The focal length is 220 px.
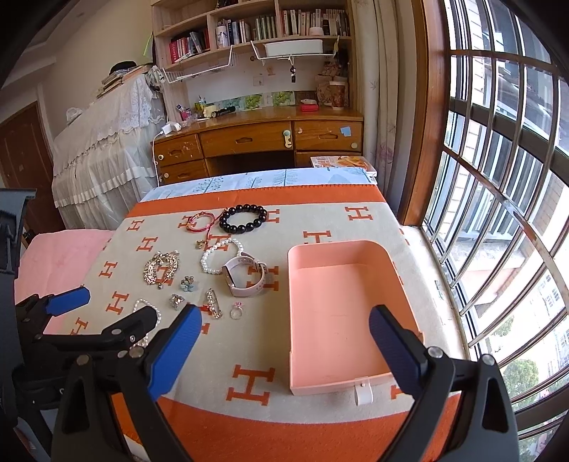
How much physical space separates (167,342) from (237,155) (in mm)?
1196

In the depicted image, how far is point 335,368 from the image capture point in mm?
204

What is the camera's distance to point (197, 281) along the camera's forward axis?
312mm

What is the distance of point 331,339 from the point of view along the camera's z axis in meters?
0.230

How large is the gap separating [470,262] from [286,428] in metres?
0.694

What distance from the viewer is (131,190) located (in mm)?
1127

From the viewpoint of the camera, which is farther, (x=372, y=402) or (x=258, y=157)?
(x=258, y=157)

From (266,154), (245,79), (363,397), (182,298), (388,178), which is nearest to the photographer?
(363,397)

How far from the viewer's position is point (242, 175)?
57.9cm

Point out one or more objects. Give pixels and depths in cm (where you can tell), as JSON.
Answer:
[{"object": "barred window", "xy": [497, 213]}, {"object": "empty pink tray", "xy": [341, 309], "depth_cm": 25.6}]

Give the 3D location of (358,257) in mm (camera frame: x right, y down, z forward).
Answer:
(104, 18, 297)

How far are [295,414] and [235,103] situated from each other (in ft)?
5.537

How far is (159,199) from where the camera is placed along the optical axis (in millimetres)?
539

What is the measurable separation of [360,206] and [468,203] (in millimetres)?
449

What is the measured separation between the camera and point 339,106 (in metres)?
0.998

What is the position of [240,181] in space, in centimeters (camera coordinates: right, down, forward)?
(-11.8, -16.7, 55.1)

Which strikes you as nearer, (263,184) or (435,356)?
(435,356)

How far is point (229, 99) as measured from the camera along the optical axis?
50.39 inches
